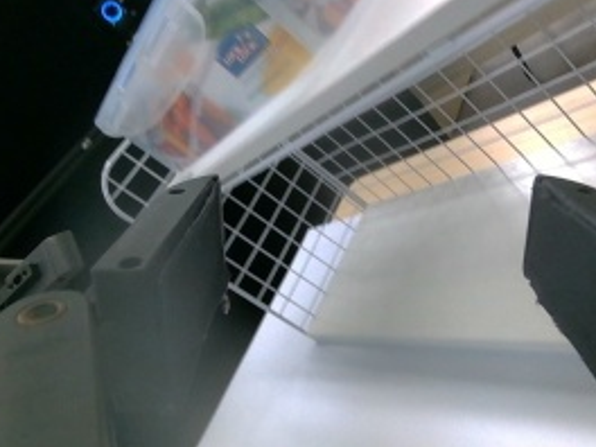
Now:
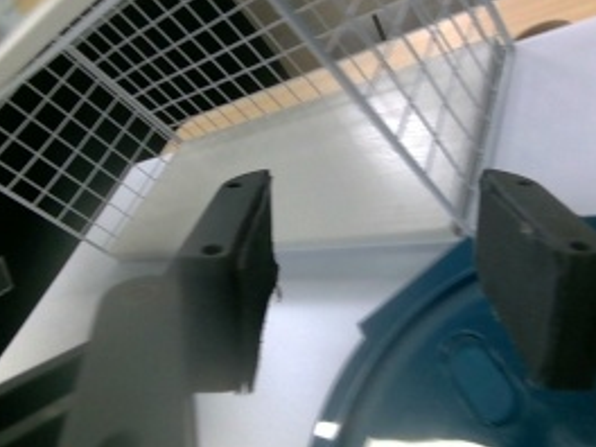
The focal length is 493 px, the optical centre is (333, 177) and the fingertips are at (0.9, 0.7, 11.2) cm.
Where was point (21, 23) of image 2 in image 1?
[265, 105]
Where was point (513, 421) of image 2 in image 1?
out of view
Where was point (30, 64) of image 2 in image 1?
[274, 150]
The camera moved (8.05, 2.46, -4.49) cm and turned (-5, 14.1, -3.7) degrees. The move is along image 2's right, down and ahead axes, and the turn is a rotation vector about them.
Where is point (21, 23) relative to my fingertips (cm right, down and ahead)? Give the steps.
Same point in image 1: (265, 105)
Lens distortion: small
With the camera's turn undone = (265, 105) rotated by (5, -14.1, 3.7) degrees = (139, 45)
Shift in x = 139 - 21 = 118 px
Pixels from centre = 139 - 333 = -194 px
Depth = (focal length · move right - pixels from centre · move ahead) / shift = (493 · 8.05 - (-194) · (-4.49)) / 118 = (3968.65 - 871.06) / 118 = 3097.59 / 118 = 26.3 cm
Right of the camera ≈ -16.8 cm
Down from the camera ≈ -8.3 cm
From the fingertips = (right, down, depth) - fingertips = (-16.8, -8.3, 26.3) - (0.9, 0.7, 11.2) = (-17.7, -9.0, 15.1) cm
Would closing now pinch that exact spot? no
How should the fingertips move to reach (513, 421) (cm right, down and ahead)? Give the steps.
Same point in image 1: out of view, so can't triangulate
Depth ≈ 11.8 cm
Right of the camera = (x - centre x) · depth / focal length = (513 - 333) · 11.8 / 493 = 4.3 cm
Down from the camera = (y - centre y) · depth / focal length = (421 - 177) · 11.8 / 493 = 5.8 cm
From the fingertips = (right, down, depth) - fingertips = (4.3, 5.8, 11.8) - (0.9, 0.7, 11.2) = (3.4, 5.1, 0.6) cm
Would closing now pinch that exact spot? no
